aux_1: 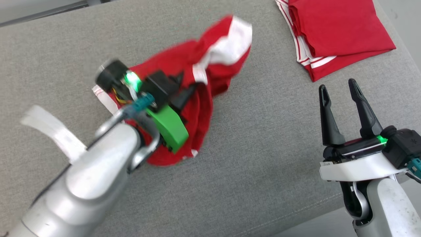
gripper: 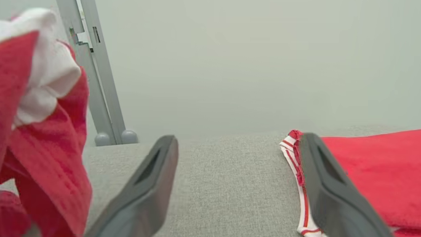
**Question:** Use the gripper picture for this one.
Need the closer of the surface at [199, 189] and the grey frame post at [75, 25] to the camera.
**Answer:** surface at [199, 189]

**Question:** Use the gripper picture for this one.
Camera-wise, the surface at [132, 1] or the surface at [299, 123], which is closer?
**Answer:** surface at [132, 1]

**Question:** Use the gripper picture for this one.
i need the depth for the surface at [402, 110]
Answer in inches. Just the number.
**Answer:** 31.7

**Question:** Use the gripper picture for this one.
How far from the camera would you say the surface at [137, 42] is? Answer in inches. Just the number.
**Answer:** 28.4

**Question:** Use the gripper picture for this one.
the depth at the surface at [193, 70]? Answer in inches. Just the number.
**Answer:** 29.5

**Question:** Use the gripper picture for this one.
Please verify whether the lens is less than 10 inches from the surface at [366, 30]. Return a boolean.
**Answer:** false

